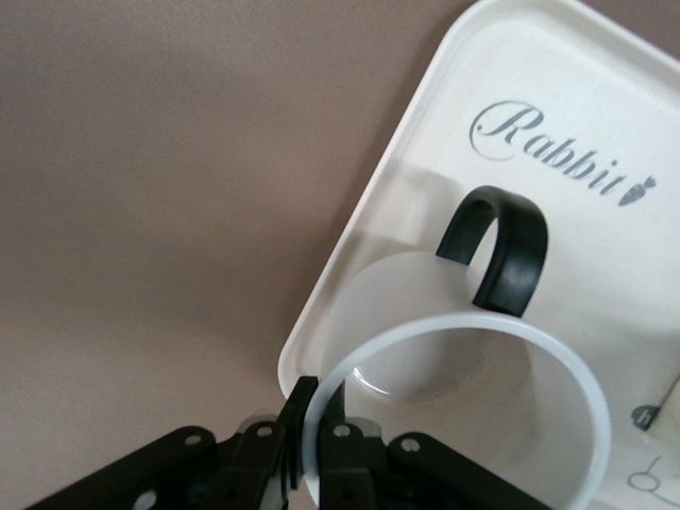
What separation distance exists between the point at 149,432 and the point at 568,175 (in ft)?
0.860

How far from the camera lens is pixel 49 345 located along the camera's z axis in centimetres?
22.2

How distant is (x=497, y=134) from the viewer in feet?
0.584

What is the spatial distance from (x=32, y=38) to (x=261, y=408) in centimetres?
20.5

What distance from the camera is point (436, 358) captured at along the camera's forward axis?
19.7 cm

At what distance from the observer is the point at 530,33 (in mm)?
164

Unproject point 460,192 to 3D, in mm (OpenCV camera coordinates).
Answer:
(53, -30, 187)

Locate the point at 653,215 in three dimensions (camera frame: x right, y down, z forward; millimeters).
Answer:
(143, -20, 188)

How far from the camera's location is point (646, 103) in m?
0.172

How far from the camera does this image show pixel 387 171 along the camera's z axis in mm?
180

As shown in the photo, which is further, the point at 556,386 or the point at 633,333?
the point at 633,333

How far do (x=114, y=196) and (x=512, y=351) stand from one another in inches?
7.75

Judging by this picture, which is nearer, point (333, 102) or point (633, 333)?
point (333, 102)

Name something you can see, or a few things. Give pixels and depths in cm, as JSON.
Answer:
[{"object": "black handle", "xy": [499, 247], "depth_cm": 11.7}, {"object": "tray", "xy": [554, 85], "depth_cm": 17.1}]

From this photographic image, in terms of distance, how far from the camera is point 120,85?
17.8 cm

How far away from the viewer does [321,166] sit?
0.187m

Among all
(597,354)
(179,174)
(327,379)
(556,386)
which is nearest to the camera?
(327,379)

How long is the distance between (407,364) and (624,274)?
114 mm
